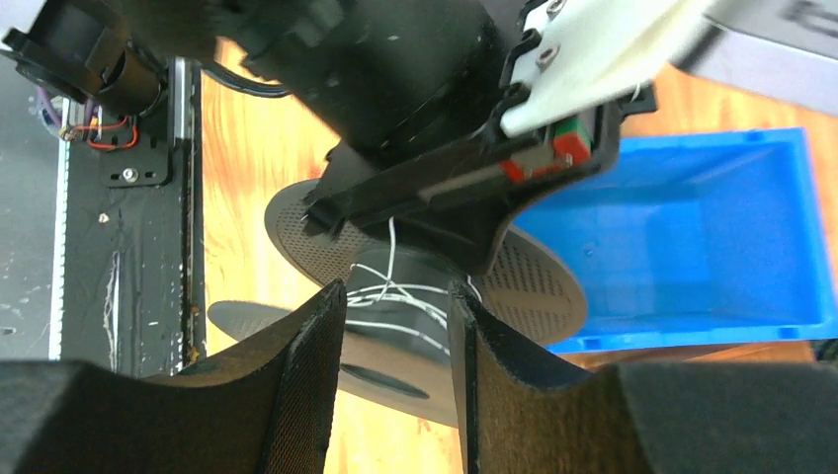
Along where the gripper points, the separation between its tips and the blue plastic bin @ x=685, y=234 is 0.186 meters.
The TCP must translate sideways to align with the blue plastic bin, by 0.268 meters right.
